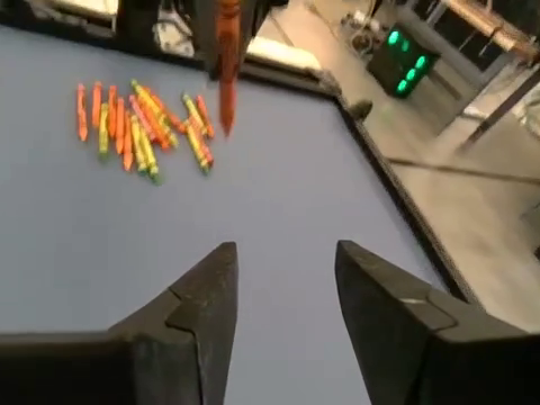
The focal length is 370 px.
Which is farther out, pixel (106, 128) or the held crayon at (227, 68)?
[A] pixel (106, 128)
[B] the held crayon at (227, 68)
[A] pixel (106, 128)
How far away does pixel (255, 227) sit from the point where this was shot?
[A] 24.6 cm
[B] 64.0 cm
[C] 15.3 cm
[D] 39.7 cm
[D] 39.7 cm
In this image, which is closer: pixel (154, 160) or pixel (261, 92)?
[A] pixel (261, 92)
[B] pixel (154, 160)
[B] pixel (154, 160)
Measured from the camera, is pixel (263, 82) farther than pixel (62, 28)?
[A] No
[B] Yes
[B] Yes
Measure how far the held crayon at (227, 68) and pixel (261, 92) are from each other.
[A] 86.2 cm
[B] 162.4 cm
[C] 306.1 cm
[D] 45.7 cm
[D] 45.7 cm
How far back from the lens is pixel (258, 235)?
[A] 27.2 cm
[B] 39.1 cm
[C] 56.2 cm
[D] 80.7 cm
[B] 39.1 cm
